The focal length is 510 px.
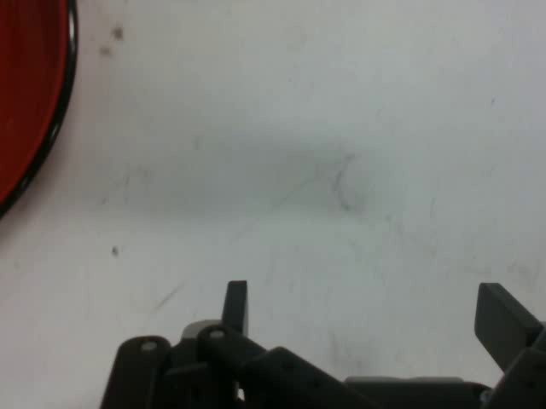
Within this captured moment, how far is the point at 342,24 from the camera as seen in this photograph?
27.1 cm

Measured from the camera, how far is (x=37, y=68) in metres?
0.26

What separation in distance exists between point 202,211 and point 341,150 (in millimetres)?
79

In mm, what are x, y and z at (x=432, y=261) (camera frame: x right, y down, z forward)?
(83, 30, 270)

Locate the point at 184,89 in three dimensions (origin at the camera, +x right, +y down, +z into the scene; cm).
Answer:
(-4.6, -5.9, 26.8)

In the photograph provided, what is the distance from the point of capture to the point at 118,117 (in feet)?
0.88

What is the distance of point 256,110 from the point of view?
0.882 ft

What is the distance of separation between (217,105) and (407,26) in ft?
0.35

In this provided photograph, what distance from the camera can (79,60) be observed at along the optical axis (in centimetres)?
26.7

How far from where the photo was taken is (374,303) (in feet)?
0.88

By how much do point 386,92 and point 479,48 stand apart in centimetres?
5.4

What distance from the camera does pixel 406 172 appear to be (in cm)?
27.0

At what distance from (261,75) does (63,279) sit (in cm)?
14.6

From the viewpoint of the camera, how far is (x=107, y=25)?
0.27m

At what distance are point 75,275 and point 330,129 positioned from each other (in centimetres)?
15.1

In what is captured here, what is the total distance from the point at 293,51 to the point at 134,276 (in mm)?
143

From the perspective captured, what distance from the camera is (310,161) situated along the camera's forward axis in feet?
0.88

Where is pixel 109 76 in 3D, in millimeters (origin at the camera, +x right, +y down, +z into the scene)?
(-84, -66, 267)
